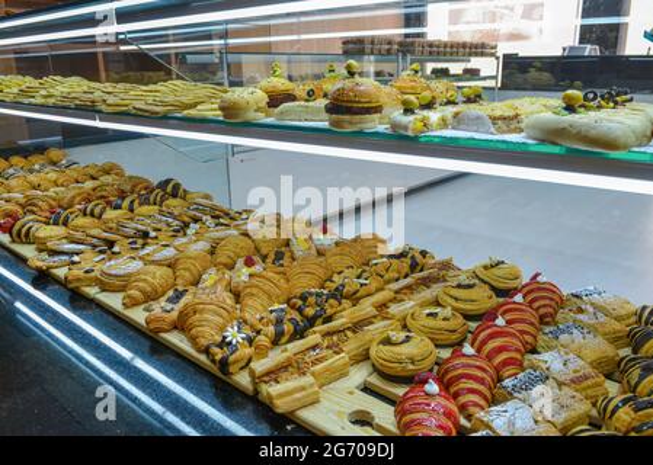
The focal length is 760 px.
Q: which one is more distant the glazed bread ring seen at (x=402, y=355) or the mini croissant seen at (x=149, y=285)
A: The mini croissant
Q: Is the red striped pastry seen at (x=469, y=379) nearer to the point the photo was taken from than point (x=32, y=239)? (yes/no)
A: Yes
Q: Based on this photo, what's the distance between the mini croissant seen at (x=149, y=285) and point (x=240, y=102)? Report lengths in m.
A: 0.398 m
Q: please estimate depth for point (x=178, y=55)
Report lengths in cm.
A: 209.9 cm
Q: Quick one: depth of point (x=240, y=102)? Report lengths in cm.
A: 146.0 cm
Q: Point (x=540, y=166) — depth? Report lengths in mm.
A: 1062 mm
